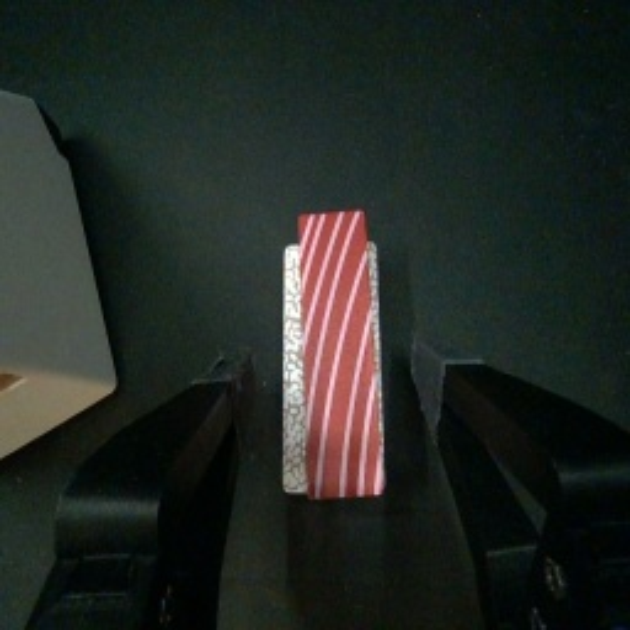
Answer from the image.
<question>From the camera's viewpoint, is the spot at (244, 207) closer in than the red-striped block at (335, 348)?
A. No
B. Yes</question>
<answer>A.</answer>
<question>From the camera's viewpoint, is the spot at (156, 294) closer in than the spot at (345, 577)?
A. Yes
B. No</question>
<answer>B.</answer>
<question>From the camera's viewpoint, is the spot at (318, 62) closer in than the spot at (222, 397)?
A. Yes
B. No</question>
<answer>B.</answer>
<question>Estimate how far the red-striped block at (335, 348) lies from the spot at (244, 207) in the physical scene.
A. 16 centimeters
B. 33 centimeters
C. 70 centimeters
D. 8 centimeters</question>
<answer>D.</answer>
